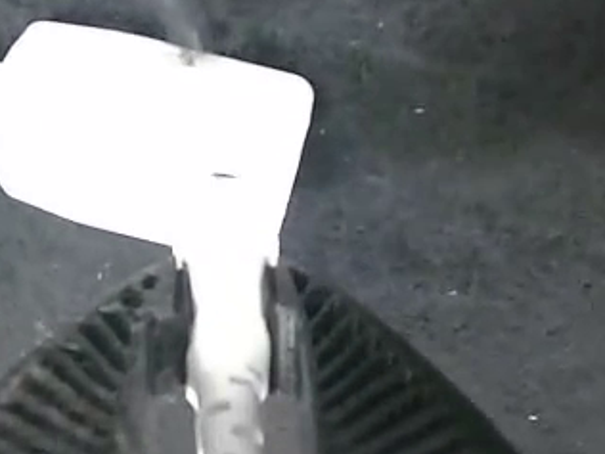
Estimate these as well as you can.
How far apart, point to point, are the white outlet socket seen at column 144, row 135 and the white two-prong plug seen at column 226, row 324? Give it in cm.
3.6
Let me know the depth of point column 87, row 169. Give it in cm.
14.5
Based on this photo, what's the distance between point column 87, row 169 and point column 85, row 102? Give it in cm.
1.2
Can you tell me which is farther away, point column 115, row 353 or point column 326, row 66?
point column 326, row 66
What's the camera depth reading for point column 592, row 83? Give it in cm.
13.9
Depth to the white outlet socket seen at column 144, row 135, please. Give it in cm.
13.9
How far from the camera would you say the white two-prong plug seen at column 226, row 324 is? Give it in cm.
12.4
